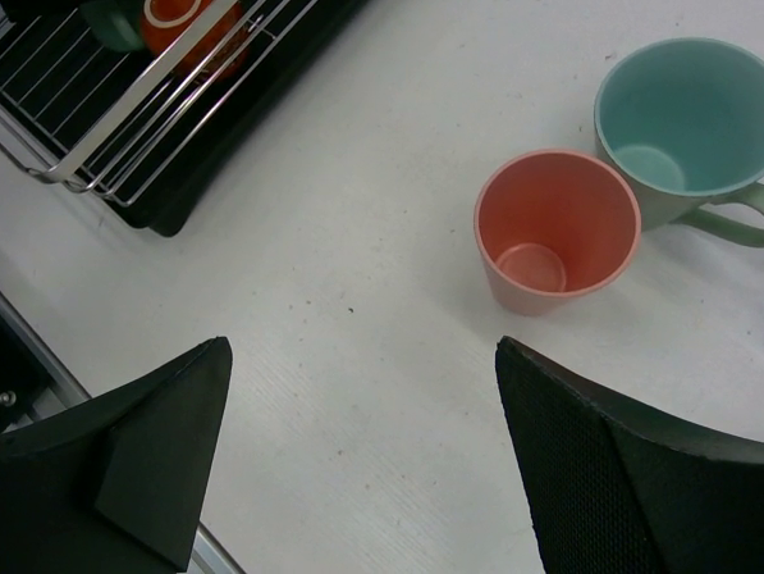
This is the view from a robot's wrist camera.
If I exchange the positions of the orange-red cup at pixel (557, 221) and the teal mug at pixel (680, 105), which way does the teal mug at pixel (680, 105) travel in this photo, right or left?
left
If the orange-red cup at pixel (557, 221) were knocked directly away from the small handle at pixel (717, 224), would it slide toward the left or right edge of the picture?
left
If the image were rotated by four quarter turns, would the small handle at pixel (717, 224) sit on the right or left?
right
To crop the teal mug at pixel (680, 105) out of the photo while keeping the small handle at pixel (717, 224), which edge should you trim from: top or bottom?
top
